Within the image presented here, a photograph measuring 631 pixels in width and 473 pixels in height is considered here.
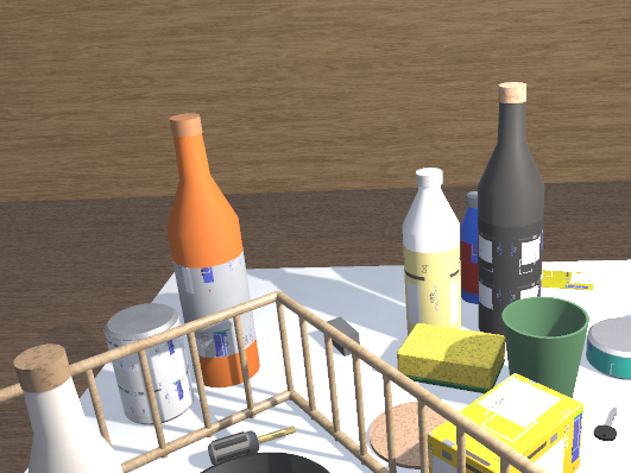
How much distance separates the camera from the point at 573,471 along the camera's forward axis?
2.098ft

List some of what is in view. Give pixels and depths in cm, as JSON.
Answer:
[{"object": "box", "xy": [524, 428], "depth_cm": 59.7}, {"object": "sponge", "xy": [452, 358], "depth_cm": 77.5}, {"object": "bottle", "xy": [69, 458], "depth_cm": 48.3}, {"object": "can", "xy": [626, 348], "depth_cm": 75.6}]

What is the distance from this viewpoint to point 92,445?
0.494m

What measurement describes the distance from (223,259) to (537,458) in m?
0.377

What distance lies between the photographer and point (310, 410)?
75.6 centimetres

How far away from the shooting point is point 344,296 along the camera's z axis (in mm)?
1012

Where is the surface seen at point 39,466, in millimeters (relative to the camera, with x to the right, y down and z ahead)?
(-176, 148, 484)

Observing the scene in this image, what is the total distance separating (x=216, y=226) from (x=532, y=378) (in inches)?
14.01

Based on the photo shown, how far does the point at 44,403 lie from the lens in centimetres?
47.1

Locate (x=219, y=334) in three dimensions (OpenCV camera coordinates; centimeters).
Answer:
(-10.5, 10.8, 80.9)

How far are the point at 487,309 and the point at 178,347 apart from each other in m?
0.360

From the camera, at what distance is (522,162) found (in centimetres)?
78.8

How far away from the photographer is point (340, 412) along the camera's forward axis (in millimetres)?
766

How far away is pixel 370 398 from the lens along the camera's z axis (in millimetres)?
783
